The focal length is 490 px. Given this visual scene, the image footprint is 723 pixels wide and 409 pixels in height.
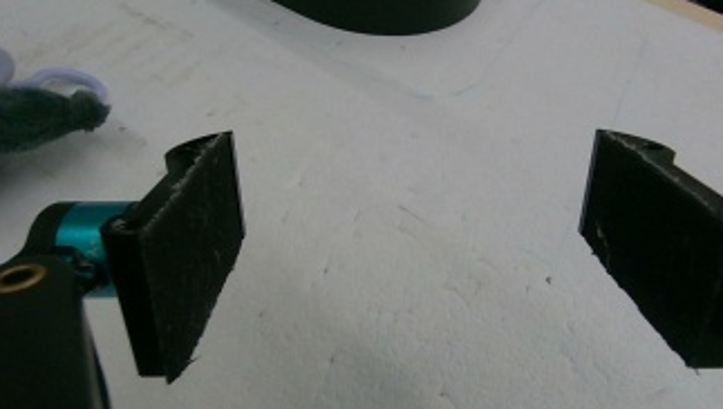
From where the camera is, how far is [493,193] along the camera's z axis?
0.693 ft

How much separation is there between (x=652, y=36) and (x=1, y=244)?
361 mm

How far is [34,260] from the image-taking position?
7.1 cm

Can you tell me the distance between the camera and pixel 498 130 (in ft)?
0.773

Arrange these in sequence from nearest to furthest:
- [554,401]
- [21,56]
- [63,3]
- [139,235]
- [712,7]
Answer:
[139,235] → [554,401] → [21,56] → [63,3] → [712,7]

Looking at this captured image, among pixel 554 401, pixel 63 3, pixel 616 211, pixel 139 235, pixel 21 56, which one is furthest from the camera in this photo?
pixel 63 3

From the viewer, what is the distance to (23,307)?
0.204 feet

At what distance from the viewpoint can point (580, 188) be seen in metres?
0.218

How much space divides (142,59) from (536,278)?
208 millimetres

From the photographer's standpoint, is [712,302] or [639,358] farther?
[639,358]

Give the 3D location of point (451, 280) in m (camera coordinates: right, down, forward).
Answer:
(0.034, 0.029, 0.184)

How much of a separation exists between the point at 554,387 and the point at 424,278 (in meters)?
0.057

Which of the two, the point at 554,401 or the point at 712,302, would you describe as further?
the point at 554,401

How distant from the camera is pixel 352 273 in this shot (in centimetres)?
18.1

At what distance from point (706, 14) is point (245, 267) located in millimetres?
394

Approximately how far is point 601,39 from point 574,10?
3.2cm

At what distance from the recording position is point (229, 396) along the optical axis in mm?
152

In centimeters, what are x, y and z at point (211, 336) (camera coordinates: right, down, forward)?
(-4.9, 4.3, 16.2)

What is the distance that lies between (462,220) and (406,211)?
23 mm

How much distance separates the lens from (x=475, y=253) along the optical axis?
0.628 feet

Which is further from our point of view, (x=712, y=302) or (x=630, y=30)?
(x=630, y=30)

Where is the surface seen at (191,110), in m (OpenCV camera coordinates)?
(-0.077, -0.043, 0.222)

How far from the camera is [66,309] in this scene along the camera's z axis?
62mm
